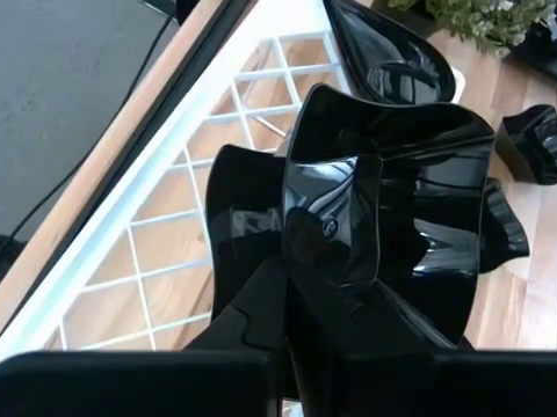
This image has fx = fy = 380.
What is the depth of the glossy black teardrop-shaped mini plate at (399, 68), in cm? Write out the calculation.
Real span: about 7.5 cm
Opposite edges: (335, 35), (451, 98)
Span in the image = sqrt((451 - 335)^2 + (98 - 35)^2) = 132 px
Distance from the camera = focal length * real span / span in the image = 380 * 7.5 / 132 = 21.6 cm
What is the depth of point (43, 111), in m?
1.17
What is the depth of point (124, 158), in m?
0.32
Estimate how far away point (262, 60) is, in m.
0.22
